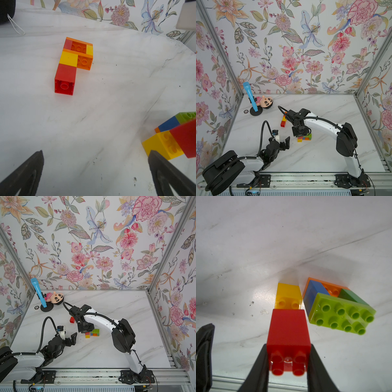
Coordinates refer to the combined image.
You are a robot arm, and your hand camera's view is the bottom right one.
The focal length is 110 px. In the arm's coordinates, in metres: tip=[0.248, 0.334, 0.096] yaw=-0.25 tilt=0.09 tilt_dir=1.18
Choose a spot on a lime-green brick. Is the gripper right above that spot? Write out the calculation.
Lime-green brick: pixel (343, 313)
Going straight down, the gripper lands at: (288, 352)
Error right in the image ≈ 0.055 m
Error up in the image ≈ 0.022 m
Image right, in the arm's axes = (cos(yaw), sin(yaw)) = (cos(-0.25), sin(-0.25)) = (0.969, -0.247)
Image up, in the arm's axes = (-sin(yaw), cos(yaw)) = (0.247, 0.969)
Move = error right × image right + error up × image up = 0.055 × (0.969, -0.247) + 0.022 × (0.247, 0.969) = (0.059, 0.008) m
New position = tip + move = (0.248, 0.334) + (0.059, 0.008) = (0.307, 0.342) m
Length of the move = √(0.059² + 0.008²) = 0.060 m
Lined up (within 0.02 m)? 0.060 ≥ 0.02, so no
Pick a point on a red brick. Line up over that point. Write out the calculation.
Red brick: pixel (288, 328)
Going straight down, the gripper lands at: (288, 352)
Error right in the image ≈ 0.001 m
Error up in the image ≈ 0.025 m
Image right, in the arm's axes = (cos(yaw), sin(yaw)) = (cos(-0.25), sin(-0.25)) = (0.969, -0.247)
Image up, in the arm's axes = (-sin(yaw), cos(yaw)) = (0.247, 0.969)
Move = error right × image right + error up × image up = 0.001 × (0.969, -0.247) + 0.025 × (0.247, 0.969) = (0.007, 0.024) m
New position = tip + move = (0.248, 0.334) + (0.007, 0.024) = (0.255, 0.358) m
Length of the move = √(0.007² + 0.024²) = 0.025 m
Lined up before moving (within 0.02 m)? 0.025 ≥ 0.02, so no
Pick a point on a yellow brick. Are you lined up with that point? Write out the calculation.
Yellow brick: pixel (288, 296)
Going straight down, the gripper lands at: (288, 352)
Error right in the image ≈ 0.001 m
Error up in the image ≈ 0.030 m
Image right, in the arm's axes = (cos(yaw), sin(yaw)) = (cos(-0.25), sin(-0.25)) = (0.969, -0.247)
Image up, in the arm's axes = (-sin(yaw), cos(yaw)) = (0.247, 0.969)
Move = error right × image right + error up × image up = 0.001 × (0.969, -0.247) + 0.030 × (0.247, 0.969) = (0.008, 0.029) m
New position = tip + move = (0.248, 0.334) + (0.008, 0.029) = (0.256, 0.363) m
Length of the move = √(0.008² + 0.029²) = 0.030 m
Lined up (within 0.02 m)? 0.030 ≥ 0.02, so no
